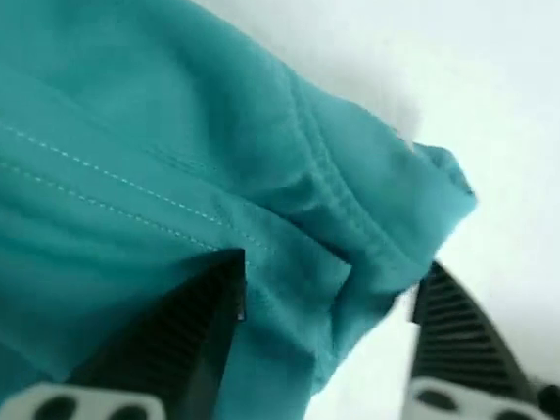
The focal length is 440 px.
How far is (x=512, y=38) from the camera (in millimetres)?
137

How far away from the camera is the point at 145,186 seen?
12.5cm

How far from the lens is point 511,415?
0.07 meters

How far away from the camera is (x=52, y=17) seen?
0.369 ft

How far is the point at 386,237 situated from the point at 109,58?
0.300ft

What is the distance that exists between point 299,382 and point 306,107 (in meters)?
0.08

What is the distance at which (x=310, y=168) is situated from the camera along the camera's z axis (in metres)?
0.12

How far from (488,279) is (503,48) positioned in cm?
7.5

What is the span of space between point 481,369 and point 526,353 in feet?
0.29

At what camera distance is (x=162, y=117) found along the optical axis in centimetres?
12.2

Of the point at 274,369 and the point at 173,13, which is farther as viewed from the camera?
the point at 274,369

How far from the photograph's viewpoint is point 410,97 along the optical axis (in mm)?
136

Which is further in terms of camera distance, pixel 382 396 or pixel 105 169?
pixel 382 396

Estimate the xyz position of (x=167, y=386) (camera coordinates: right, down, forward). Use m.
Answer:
(-0.021, 0.033, 0.083)

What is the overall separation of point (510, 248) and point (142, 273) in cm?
11.9

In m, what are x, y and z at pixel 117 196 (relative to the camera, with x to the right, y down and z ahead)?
(-0.045, -0.004, 0.124)

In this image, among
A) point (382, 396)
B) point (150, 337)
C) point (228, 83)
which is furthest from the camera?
point (382, 396)

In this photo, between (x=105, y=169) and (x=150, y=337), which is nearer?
(x=150, y=337)

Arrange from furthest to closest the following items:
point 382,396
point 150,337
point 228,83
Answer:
point 382,396
point 228,83
point 150,337

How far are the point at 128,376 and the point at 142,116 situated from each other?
6.9 centimetres

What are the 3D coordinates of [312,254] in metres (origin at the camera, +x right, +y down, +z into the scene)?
(0.010, 0.013, 0.134)

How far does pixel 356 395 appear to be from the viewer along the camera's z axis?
15.0 centimetres

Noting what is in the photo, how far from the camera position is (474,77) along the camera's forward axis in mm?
138
